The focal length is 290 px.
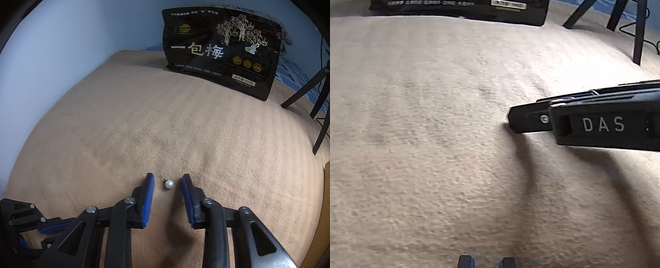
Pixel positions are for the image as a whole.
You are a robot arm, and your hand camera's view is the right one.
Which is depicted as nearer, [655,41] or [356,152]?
[356,152]

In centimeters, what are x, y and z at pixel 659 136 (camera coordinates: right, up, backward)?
(5.7, 0.2, -8.9)

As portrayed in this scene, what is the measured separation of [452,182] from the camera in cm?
15.1

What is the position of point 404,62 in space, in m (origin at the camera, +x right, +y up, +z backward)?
(-0.077, 0.065, -0.238)

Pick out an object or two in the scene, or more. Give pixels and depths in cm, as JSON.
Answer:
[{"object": "tan blanket", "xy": [343, 178], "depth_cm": 13.8}]

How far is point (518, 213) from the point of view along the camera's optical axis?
5.67 inches

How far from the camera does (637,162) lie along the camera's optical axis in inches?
7.79

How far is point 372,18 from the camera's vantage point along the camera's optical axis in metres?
0.312

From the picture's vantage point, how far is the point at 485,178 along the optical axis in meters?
0.157

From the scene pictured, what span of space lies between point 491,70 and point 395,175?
0.457 ft

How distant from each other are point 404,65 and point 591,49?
9.52 inches

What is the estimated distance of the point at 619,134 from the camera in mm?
100

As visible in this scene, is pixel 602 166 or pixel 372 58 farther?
pixel 372 58

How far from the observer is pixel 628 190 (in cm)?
17.3

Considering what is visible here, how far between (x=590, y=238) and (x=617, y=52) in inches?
12.83

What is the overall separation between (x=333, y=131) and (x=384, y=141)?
0.037 m

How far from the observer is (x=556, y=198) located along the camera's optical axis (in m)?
0.157

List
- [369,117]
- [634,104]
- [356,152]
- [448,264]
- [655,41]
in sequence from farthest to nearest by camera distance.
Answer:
1. [655,41]
2. [369,117]
3. [356,152]
4. [448,264]
5. [634,104]
